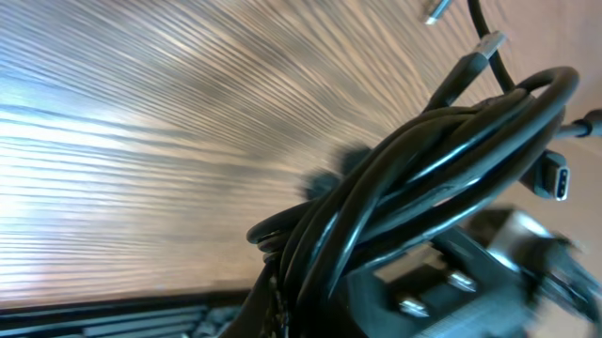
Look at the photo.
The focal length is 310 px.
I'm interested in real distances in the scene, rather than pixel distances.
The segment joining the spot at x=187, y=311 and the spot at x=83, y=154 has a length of 0.242 meters.
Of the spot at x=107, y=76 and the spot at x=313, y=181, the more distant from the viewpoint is the spot at x=313, y=181.
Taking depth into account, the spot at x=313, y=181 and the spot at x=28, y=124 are 0.261 meters apart.
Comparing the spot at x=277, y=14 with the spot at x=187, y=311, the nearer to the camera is the spot at x=277, y=14.
